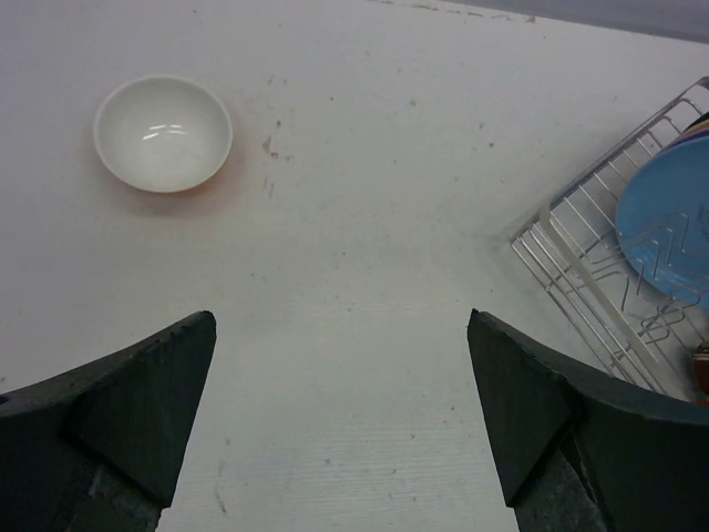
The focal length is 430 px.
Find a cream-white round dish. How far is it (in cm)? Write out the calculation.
Position in the image: (163, 135)
Edges: (162, 75), (162, 192)
Size in pixels = 192 - 75 = 117 px
True size ≈ 10.6 cm
Distance = focal length · true size / size in pixels = 430 · 10.6 / 117 = 39.0 cm
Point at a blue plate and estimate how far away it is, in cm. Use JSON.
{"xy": [663, 205], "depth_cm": 46.6}
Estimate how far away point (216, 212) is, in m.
0.428
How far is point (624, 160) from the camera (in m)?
0.563
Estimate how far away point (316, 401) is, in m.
0.408
